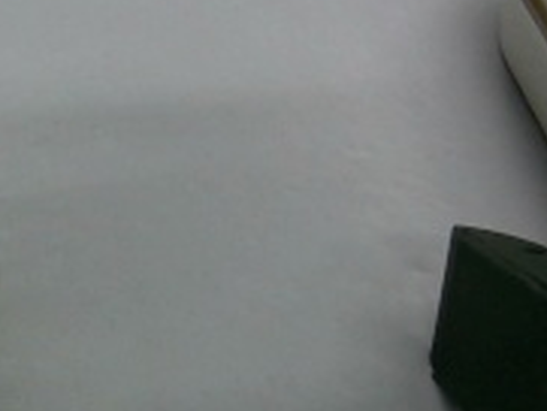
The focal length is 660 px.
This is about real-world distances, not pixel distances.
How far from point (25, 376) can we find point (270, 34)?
88 millimetres

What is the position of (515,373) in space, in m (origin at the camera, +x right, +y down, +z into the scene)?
(0.027, 0.020, 0.083)

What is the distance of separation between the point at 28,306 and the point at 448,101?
93mm

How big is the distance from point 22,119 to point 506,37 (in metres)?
0.099

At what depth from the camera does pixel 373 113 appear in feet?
0.456

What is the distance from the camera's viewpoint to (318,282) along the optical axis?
117 mm

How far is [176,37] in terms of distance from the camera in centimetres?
14.2

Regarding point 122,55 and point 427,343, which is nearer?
point 427,343

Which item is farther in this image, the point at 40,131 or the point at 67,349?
the point at 40,131

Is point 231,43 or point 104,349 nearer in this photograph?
point 104,349

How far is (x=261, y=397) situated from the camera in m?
0.105

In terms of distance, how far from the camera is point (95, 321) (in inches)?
4.18

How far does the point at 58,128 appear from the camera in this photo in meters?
0.125

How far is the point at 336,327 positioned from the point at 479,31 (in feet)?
0.259

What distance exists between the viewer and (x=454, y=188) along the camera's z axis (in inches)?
5.21

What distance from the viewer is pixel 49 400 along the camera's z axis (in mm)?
98

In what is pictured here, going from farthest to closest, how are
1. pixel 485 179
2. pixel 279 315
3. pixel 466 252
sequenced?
pixel 485 179 > pixel 279 315 > pixel 466 252

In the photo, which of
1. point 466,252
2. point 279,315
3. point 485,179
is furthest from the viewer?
point 485,179

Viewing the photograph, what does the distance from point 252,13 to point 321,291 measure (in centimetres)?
6.7

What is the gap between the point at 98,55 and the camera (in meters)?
0.136

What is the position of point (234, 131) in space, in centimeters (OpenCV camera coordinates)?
(-0.8, -1.5, 13.1)

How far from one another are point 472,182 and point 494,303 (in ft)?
0.167

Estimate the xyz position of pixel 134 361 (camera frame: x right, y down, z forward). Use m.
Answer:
(-0.022, 0.025, 0.104)
